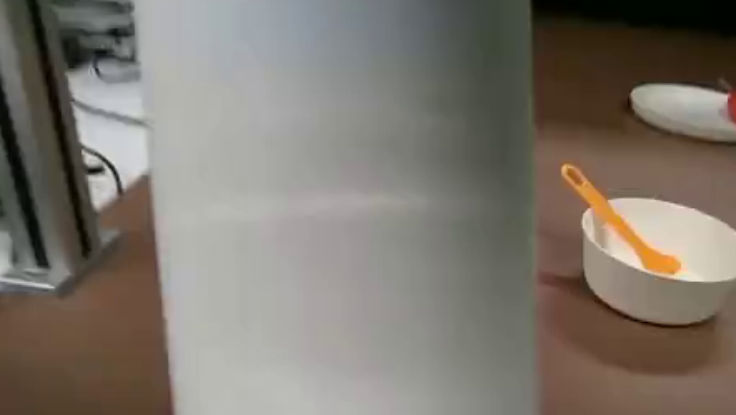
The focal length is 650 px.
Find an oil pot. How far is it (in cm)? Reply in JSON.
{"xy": [347, 270], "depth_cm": 8.2}
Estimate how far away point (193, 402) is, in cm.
9.3
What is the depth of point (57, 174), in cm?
40.1
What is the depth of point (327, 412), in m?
0.085
